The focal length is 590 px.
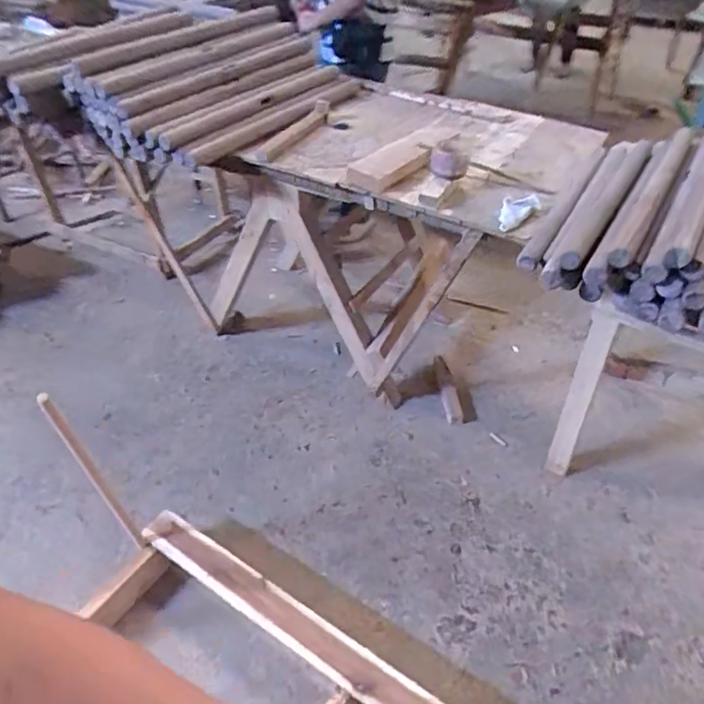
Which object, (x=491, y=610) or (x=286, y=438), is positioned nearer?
(x=491, y=610)

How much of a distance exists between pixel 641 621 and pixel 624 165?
101.0cm

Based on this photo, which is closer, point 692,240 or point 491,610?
point 692,240

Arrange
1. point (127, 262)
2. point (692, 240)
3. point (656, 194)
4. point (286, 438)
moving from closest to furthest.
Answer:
point (692, 240), point (656, 194), point (286, 438), point (127, 262)

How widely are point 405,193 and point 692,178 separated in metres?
0.551

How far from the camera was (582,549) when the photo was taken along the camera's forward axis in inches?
56.32

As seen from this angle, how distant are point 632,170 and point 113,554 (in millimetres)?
1509

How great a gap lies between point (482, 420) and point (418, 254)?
0.553 m

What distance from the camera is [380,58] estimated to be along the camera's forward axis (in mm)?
2087

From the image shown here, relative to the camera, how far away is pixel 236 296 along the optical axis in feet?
7.192

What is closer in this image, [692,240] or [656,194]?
[692,240]

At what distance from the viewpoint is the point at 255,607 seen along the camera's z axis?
121.9 cm

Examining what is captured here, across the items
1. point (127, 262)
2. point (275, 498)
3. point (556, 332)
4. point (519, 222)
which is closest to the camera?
point (519, 222)

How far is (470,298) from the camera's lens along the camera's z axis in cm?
217.9

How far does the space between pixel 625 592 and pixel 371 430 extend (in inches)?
28.58

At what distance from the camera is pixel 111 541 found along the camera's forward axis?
147.7cm

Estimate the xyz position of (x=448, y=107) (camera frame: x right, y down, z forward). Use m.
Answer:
(0.265, -0.673, 1.620)

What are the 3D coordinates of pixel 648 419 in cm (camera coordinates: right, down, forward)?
(87.0, 19.9, 172.7)

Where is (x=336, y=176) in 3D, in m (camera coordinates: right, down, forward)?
(-0.035, -0.414, 1.385)

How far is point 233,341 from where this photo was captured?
2018 mm

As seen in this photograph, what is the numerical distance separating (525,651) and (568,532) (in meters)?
0.330

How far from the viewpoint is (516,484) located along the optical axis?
5.147 feet

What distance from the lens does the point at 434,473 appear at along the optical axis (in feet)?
5.172
